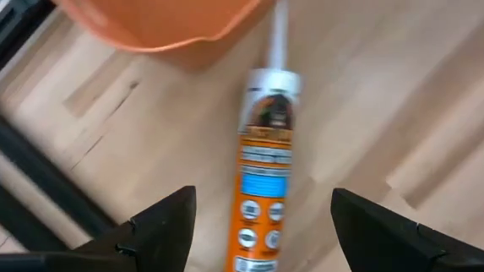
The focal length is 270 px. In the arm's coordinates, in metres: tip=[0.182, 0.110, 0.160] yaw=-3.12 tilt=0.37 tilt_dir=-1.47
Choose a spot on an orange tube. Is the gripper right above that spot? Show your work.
Orange tube: at (262, 178)
Going straight down, the gripper lands at: (262, 180)
Offset right in the image ~ 0.000 m
Offset up in the image ~ 0.002 m
Image right, in the arm's axes = (cos(yaw), sin(yaw)) = (cos(-3.12), sin(-3.12)) = (-1.000, -0.022)
Image up, in the arm's axes = (-sin(yaw), cos(yaw)) = (0.022, -1.000)
Move = offset right * image right + offset up * image up = 0.000 * (-1.000, -0.022) + 0.002 * (0.022, -1.000) = (0.000, -0.002) m
New position = tip + move = (0.182, 0.110) + (0.000, -0.002) = (0.182, 0.108) m
Distance to move = sqrt(0.000**2 + (-0.002)**2) = 0.002 m
Lined up (within 0.02 m)? 0.002 < 0.02, so yes
